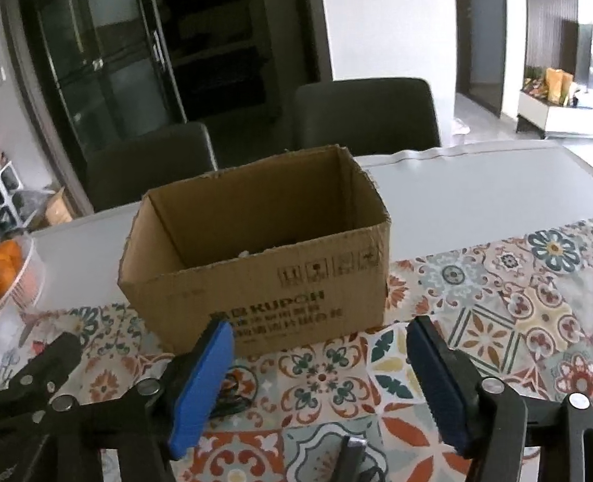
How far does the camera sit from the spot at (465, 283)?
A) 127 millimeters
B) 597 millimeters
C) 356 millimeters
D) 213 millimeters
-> C
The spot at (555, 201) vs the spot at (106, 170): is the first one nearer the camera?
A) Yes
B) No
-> A
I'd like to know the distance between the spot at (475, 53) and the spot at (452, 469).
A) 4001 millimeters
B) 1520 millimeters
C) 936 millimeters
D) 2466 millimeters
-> A
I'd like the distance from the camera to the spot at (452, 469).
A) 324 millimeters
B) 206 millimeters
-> B
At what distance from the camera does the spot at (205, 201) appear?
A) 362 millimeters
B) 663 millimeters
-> A
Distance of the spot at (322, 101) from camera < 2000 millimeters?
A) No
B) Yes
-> B
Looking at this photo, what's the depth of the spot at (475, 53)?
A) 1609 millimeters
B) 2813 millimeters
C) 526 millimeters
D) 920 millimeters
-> B
